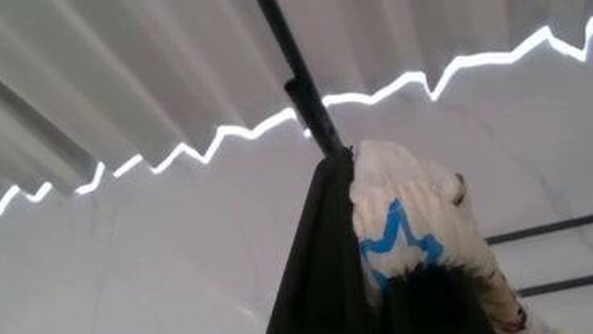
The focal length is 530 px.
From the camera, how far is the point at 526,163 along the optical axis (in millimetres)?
1329

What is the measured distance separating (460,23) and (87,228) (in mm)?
1324

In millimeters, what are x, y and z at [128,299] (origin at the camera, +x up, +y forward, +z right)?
(-385, 1524, -489)

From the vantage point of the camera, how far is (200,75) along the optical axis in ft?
5.215

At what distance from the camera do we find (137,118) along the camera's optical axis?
66.43 inches

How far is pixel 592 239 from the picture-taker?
3.815 ft

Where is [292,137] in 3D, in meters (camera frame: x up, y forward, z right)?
(0.088, 1.634, -0.013)

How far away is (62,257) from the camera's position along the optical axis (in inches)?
67.24

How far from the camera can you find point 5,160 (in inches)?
70.41

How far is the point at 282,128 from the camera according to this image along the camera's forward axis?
5.490 feet

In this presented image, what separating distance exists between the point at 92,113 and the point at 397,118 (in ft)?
3.067

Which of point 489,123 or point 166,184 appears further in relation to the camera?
point 166,184

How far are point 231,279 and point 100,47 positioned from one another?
0.728 meters

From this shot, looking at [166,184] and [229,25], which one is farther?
[166,184]

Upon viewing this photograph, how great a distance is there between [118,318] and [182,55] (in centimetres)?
77.4

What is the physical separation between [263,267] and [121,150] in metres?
0.701

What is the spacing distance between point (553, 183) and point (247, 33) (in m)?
0.885

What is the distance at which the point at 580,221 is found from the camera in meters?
1.192

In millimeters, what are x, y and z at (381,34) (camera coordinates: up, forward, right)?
(373, 1490, 238)

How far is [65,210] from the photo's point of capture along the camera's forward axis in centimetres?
182.0
